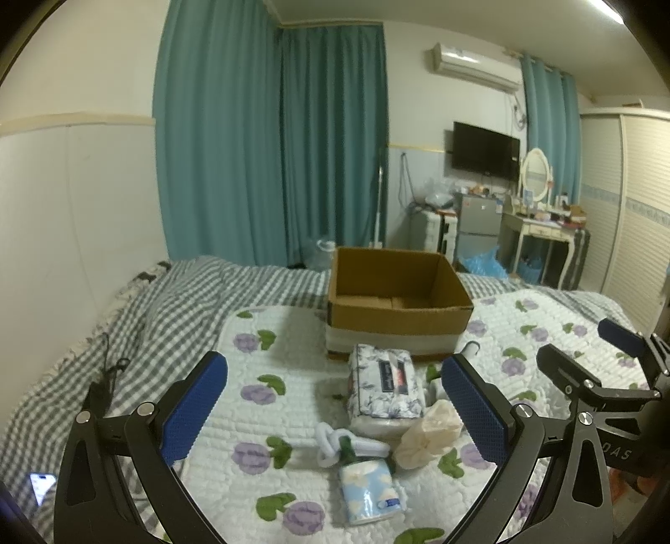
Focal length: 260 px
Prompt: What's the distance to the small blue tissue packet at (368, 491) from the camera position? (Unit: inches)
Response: Estimated at 7.6 in.

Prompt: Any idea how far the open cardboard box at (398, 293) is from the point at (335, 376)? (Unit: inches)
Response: I get 9.4 in.

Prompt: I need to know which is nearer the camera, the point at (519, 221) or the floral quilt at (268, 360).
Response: Pretty sure it's the floral quilt at (268, 360).

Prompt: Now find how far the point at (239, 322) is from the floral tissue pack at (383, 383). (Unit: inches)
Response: Around 11.0 in, point to point.

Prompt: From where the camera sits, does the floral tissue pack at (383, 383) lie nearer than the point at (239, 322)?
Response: yes

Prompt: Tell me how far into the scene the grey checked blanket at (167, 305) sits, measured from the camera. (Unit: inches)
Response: Roughly 15.9 in.

